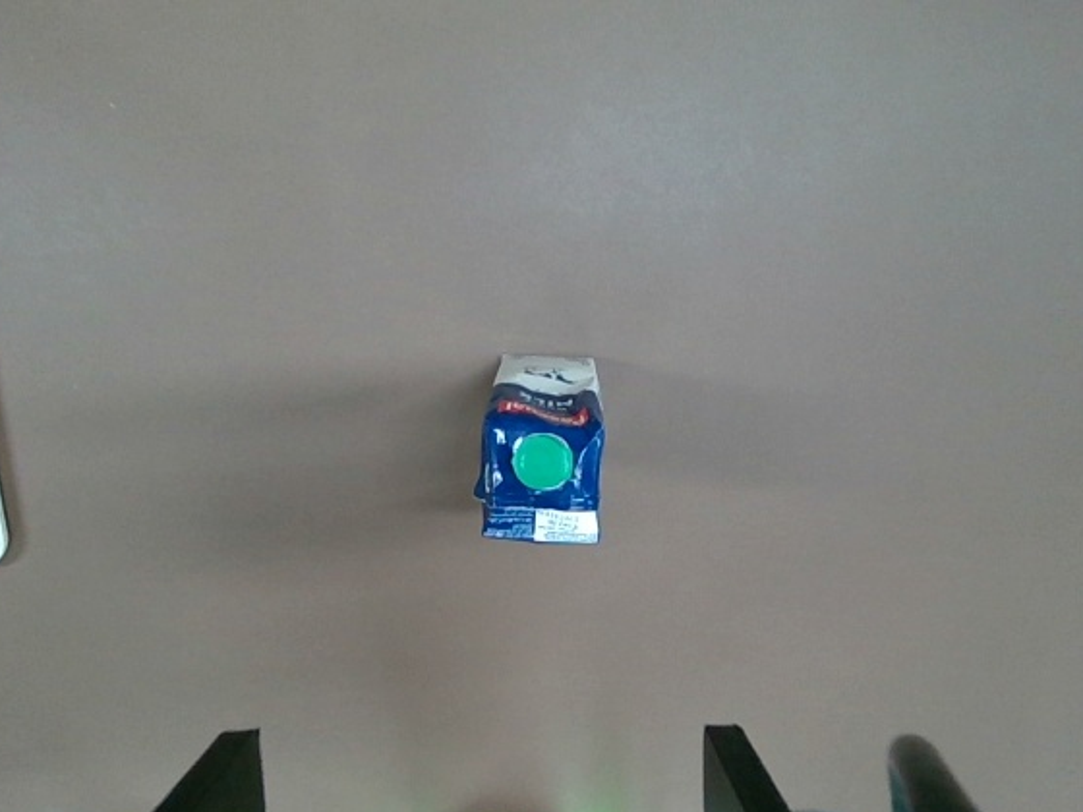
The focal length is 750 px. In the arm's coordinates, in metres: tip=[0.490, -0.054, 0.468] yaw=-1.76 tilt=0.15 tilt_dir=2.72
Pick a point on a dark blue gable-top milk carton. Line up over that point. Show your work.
Dark blue gable-top milk carton: at (542, 435)
Spot straight below the gripper: (524, 447)
Offset right in the picture ≈ 0.010 m
Offset up in the picture ≈ 0.006 m
Picture right, in the arm's axes = (cos(yaw), sin(yaw)) = (cos(-1.76), sin(-1.76)) = (-0.188, -0.982)
Picture up, in the arm's axes = (-sin(yaw), cos(yaw)) = (0.982, -0.188)
Move = offset right × picture right + offset up × picture up = 0.010 × (-0.188, -0.982) + 0.006 × (0.982, -0.188) = (0.004, -0.011) m
New position = tip + move = (0.490, -0.054) + (0.004, -0.011) = (0.494, -0.065) m
Distance to move = √(0.004² + (-0.011)²) = 0.012 m
Lined up to begin with (within 0.02 m)? 0.012 < 0.02, so yes
